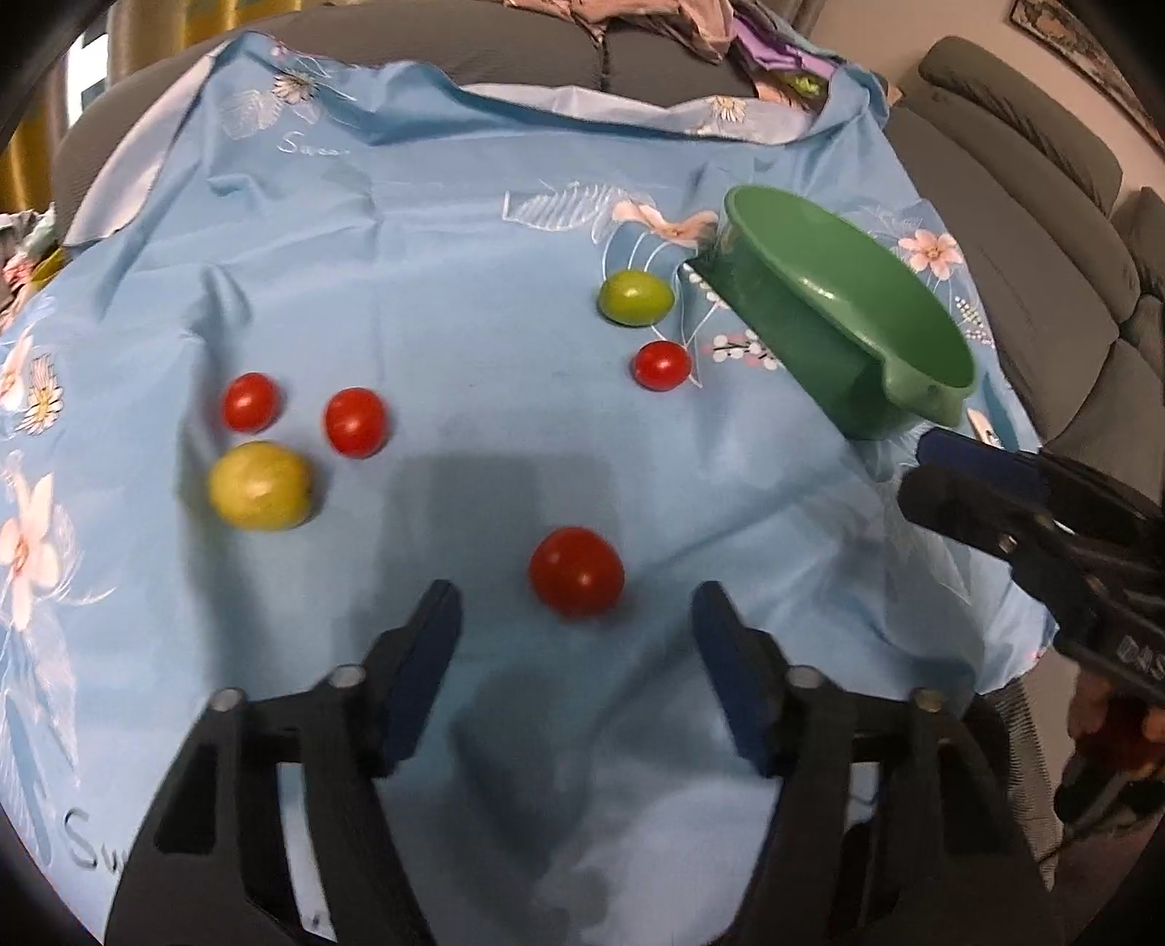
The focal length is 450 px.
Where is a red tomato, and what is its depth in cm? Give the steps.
Pixel: (661, 366)
Edges: (630, 366), (692, 366)
Apparent size = 692 - 630 = 62 px
Physical size ≈ 3.2 cm
Distance from the camera = focal length × physical size / apparent size = 450 × 3.2 / 62 = 23.2 cm
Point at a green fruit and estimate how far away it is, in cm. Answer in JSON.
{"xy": [634, 297], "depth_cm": 23.2}
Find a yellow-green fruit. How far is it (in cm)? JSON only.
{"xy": [261, 486], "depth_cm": 12.6}
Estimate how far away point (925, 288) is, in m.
0.258
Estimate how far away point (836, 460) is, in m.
0.186
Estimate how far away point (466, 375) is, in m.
0.206
